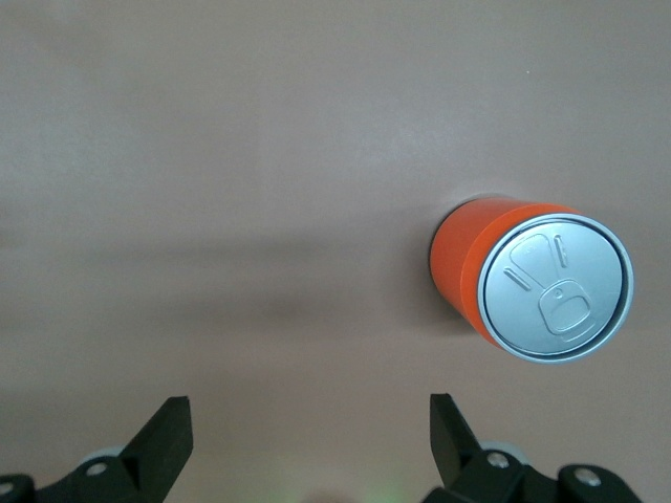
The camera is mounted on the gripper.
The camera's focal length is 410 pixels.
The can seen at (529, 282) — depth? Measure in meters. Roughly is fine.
0.43 m
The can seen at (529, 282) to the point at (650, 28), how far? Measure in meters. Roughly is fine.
0.45 m
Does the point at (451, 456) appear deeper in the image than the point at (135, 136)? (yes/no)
no
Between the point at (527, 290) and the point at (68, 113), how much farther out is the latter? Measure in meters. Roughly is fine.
0.17 m
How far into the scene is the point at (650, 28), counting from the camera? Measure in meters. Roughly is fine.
0.57 m
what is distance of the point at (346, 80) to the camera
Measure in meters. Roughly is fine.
0.59 m
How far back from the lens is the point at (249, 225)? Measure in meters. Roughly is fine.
0.63 m
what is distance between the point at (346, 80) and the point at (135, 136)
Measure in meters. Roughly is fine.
0.33 m
